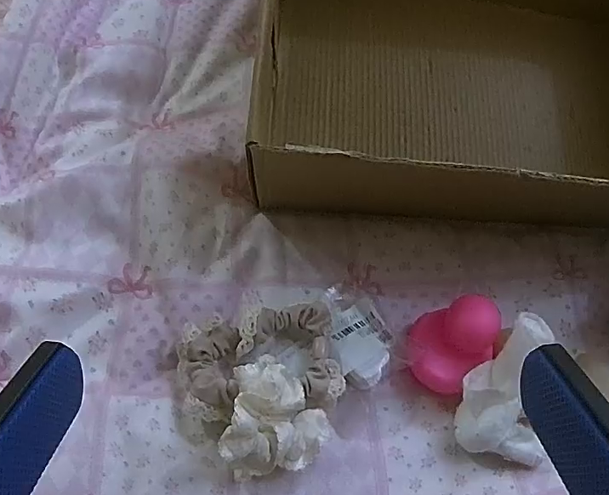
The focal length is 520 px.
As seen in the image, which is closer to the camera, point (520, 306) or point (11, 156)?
point (520, 306)

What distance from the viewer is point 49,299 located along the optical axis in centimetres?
25.2

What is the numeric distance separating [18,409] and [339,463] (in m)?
0.172

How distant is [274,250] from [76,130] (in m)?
0.159

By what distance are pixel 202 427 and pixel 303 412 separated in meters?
0.048

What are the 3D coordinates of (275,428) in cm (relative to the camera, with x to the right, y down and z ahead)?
(-1.1, 7.1, 19.8)

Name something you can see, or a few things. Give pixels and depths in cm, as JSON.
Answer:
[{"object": "cardboard box", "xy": [477, 199], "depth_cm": 26.4}, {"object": "bed", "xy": [155, 88], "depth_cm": 34.4}, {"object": "pink rubber duck", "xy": [456, 337], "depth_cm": 23.8}, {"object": "small printed tag", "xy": [360, 323], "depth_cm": 25.9}, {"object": "white sock", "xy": [493, 408], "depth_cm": 22.2}, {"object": "beige scrunchie", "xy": [256, 344], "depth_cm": 24.3}]

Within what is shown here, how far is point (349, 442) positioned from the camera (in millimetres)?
233

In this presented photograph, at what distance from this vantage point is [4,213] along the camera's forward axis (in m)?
0.276

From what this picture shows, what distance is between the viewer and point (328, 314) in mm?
251

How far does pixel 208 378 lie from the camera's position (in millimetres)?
229

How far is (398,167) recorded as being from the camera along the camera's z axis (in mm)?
224

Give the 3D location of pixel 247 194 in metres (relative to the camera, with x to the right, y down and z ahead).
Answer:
(-0.034, -0.031, 0.306)

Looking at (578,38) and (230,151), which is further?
(578,38)

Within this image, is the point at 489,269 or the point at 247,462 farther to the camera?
the point at 489,269

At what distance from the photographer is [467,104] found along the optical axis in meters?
0.335

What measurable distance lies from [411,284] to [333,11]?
20.2 cm

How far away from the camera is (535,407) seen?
0.337 ft
